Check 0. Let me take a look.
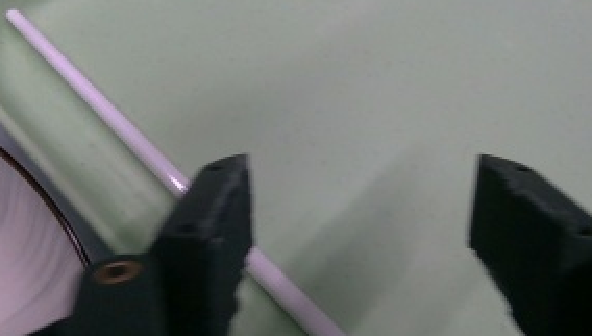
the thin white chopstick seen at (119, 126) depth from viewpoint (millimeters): 142
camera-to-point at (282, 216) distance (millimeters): 138
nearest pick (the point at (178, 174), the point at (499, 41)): point at (178, 174)
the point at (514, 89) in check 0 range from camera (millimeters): 168
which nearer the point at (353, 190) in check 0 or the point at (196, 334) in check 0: point at (196, 334) in check 0
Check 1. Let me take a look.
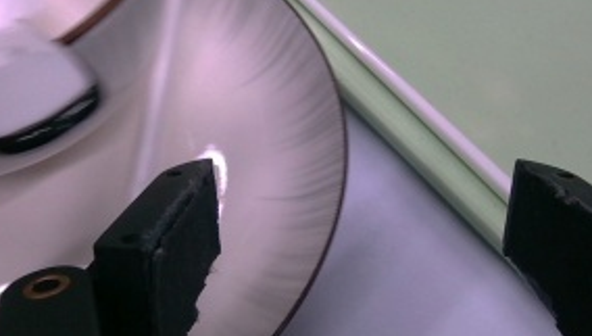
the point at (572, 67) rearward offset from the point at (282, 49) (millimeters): 40
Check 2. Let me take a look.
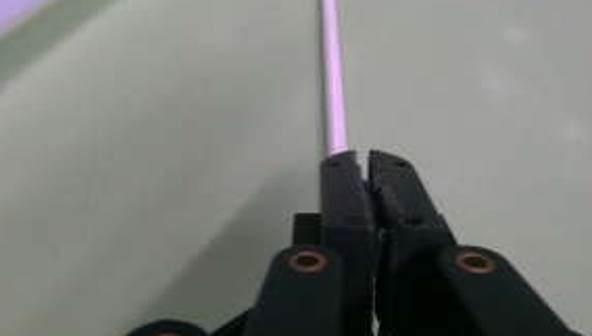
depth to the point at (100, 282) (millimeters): 123
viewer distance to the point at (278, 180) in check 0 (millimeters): 142
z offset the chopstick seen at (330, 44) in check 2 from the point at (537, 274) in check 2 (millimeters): 28
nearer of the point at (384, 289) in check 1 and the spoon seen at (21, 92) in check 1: spoon seen at (21, 92) in check 1
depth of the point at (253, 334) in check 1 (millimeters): 117
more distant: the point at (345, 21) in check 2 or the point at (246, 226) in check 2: point at (345, 21) in check 2
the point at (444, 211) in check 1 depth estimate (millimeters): 168
